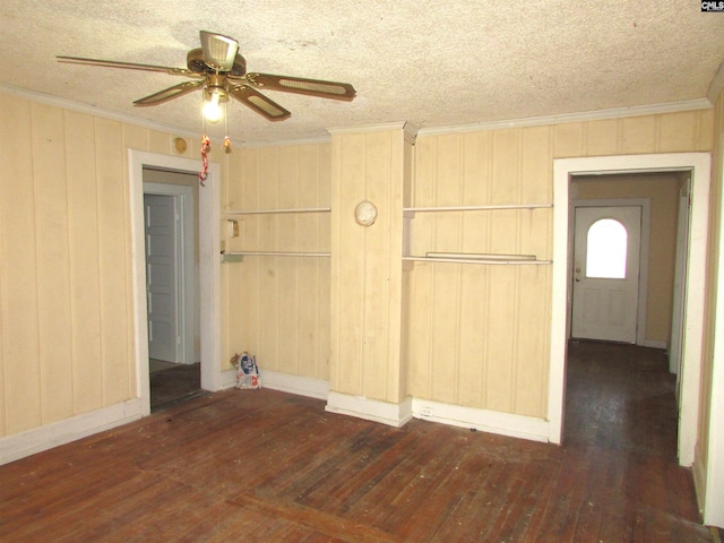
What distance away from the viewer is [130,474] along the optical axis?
3.07 m

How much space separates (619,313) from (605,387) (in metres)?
2.43

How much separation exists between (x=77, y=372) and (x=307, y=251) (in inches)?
83.0

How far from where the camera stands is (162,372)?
538 centimetres

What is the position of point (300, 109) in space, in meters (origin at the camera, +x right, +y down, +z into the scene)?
(-0.44, -1.17, 3.48)

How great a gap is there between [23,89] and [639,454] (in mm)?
4861

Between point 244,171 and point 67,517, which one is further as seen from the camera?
point 244,171

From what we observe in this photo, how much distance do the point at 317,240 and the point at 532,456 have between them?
254cm

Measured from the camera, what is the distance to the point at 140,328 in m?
3.95

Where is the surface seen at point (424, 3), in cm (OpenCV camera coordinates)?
(25, -106, 191)

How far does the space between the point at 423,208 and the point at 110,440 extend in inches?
115

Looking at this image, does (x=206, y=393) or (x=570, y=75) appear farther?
(x=206, y=393)

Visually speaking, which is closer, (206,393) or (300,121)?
(300,121)

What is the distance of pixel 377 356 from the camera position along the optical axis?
158 inches

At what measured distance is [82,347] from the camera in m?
3.55

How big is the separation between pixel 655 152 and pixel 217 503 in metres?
3.54

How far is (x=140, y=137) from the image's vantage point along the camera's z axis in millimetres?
3875

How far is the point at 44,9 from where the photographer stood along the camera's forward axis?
79.0 inches

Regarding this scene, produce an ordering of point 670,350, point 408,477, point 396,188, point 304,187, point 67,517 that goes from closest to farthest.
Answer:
point 67,517, point 408,477, point 396,188, point 304,187, point 670,350

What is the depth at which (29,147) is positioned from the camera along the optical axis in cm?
320

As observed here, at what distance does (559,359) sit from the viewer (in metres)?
3.55

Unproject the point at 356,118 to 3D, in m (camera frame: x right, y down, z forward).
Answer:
(-0.04, -1.17, 3.69)

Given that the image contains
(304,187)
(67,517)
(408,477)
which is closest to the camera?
(67,517)
